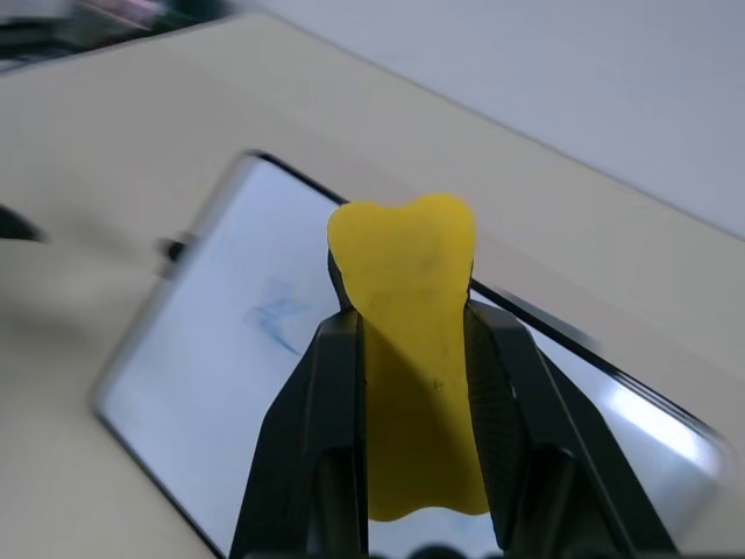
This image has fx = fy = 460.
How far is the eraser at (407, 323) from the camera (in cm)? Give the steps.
Physical size ≈ 6.4 cm
Edges: (399, 207), (422, 506)
Size in pixels = √((422 - 399)² + (506 - 207)²) = 300 px
Distance = focal length · physical size / size in pixels = 460 · 6.4 / 300 = 9.8 cm
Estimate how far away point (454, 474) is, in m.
0.093
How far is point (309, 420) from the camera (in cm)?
6.5
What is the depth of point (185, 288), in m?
0.287
